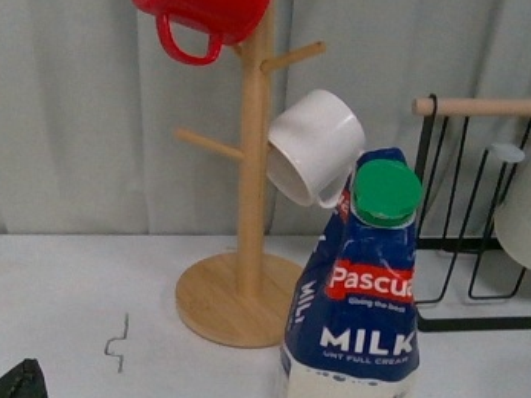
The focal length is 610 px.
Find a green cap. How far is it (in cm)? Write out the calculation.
Pixel: (386, 184)
Opposite edges: (354, 193), (421, 193)
Size in pixels = 421 - 354 = 67 px
Physical size ~ 3.0 cm
Distance from the camera = focal length * physical size / size in pixels = 610 * 3.0 / 67 = 27.3 cm
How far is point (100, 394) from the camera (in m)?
0.44
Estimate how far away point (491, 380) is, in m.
0.46
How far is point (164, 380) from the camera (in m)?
0.46
